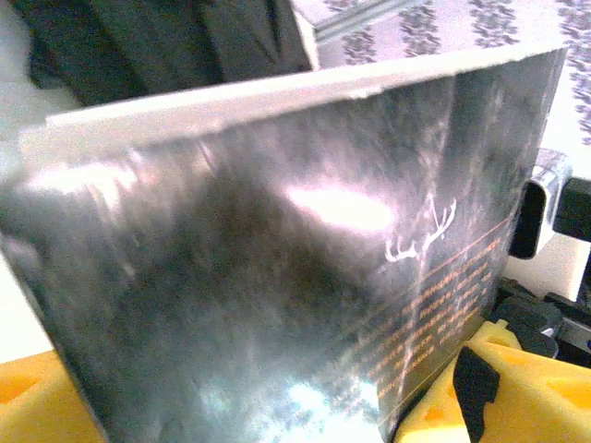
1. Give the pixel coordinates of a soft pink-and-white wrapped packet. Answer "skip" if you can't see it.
skip
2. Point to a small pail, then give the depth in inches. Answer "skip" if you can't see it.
skip
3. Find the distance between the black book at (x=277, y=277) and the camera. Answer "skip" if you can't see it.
Roughly 2.5 in.
